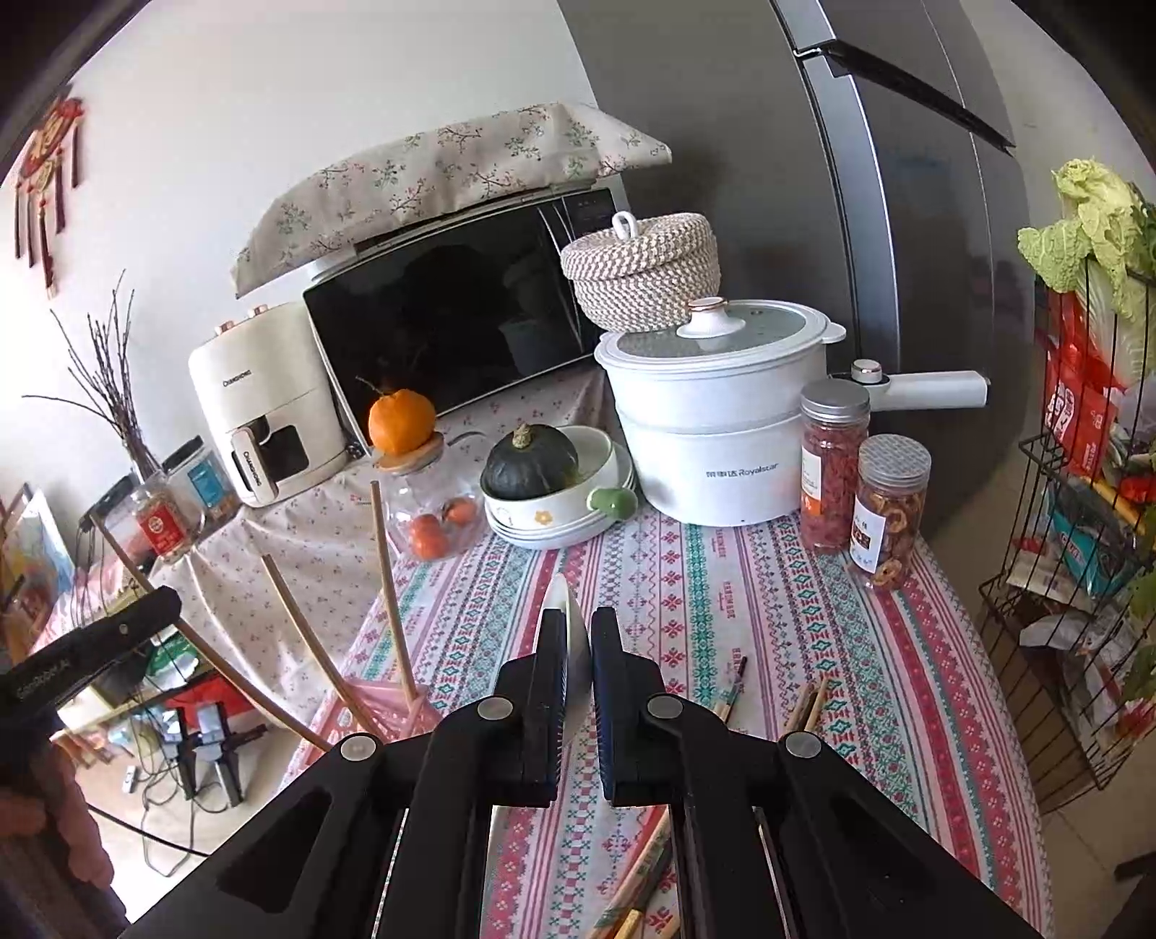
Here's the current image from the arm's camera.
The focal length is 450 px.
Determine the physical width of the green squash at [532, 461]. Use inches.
Approx. 3.8 inches
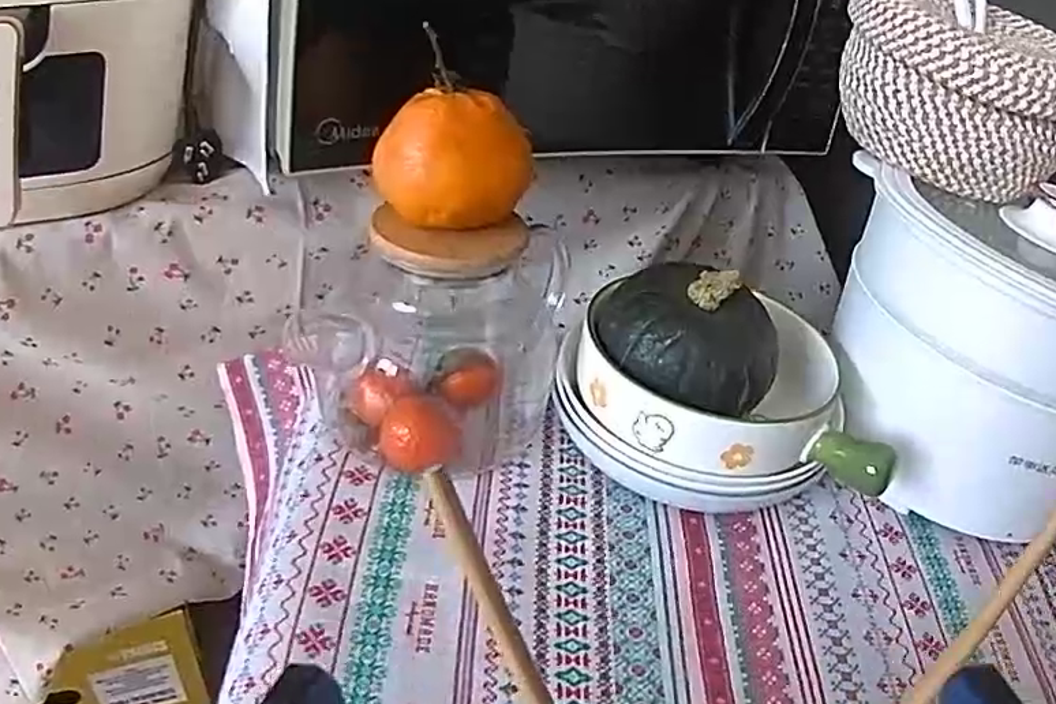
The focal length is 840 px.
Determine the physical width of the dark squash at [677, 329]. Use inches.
Approx. 2.8 inches
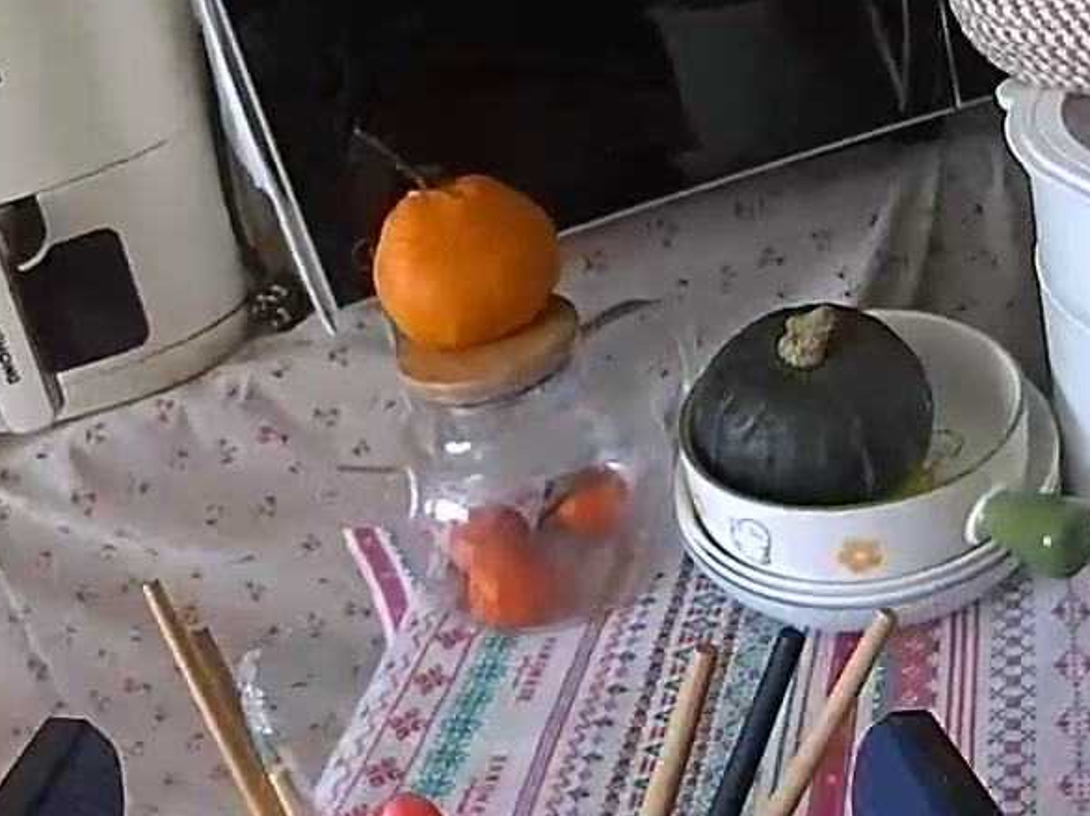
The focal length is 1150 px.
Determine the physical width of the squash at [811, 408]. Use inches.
Approx. 4.0 inches
